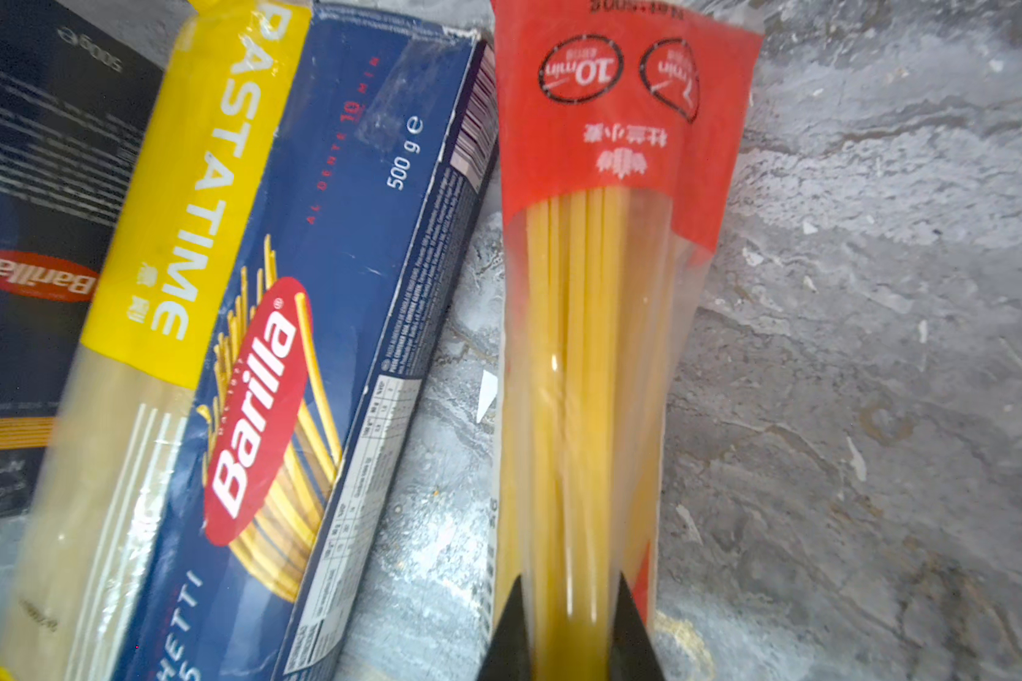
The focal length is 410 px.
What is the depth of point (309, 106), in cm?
14.0
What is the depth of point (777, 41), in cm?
14.2
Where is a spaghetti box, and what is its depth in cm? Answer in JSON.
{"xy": [385, 149], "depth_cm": 13.0}
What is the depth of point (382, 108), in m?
0.132
